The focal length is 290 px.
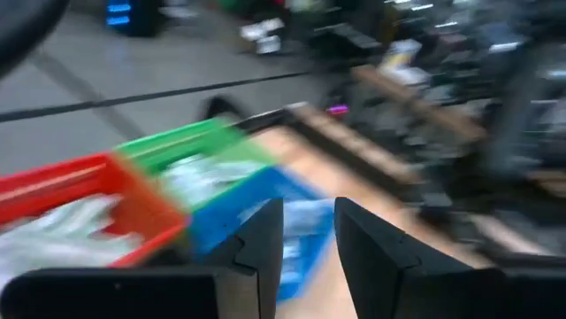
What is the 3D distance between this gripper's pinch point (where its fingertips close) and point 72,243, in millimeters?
218

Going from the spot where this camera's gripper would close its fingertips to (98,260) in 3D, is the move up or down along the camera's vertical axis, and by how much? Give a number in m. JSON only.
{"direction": "down", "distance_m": 0.060}

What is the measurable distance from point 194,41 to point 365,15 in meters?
2.197

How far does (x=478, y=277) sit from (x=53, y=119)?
6.608 feet

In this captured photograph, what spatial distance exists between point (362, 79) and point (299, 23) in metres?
2.731

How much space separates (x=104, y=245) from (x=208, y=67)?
120.67 inches

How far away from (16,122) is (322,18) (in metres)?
3.482

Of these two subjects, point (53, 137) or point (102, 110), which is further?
point (102, 110)

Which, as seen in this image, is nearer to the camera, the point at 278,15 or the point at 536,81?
the point at 536,81

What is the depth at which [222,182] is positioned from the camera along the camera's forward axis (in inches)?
14.72

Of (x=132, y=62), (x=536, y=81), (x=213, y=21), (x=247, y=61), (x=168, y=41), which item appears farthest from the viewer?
(x=213, y=21)

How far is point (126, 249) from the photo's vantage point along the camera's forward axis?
240 mm

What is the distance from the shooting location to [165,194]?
0.845 feet

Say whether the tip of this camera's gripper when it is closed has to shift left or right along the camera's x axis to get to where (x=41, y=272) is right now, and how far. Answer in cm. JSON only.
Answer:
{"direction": "left", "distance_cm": 4.0}

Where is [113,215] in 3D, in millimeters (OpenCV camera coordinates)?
(-167, 52, 277)

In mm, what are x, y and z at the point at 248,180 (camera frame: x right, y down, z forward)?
(-40, 20, 323)

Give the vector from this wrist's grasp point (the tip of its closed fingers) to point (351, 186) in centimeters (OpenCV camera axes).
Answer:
(11.1, 2.5, 41.0)

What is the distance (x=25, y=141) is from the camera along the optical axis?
1.369 metres

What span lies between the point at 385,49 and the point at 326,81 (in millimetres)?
995

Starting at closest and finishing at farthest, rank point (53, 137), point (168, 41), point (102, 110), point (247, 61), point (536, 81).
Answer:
point (536, 81) < point (53, 137) < point (102, 110) < point (168, 41) < point (247, 61)

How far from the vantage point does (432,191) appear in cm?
55.3

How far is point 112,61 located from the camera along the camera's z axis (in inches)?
92.14

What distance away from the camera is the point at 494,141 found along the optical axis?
43.5 cm

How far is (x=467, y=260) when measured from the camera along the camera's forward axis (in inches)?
18.55

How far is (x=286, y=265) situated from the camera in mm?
298

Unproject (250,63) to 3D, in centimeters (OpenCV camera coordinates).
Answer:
(-44.7, -128.9, 373.8)

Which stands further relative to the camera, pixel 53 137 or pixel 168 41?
pixel 168 41
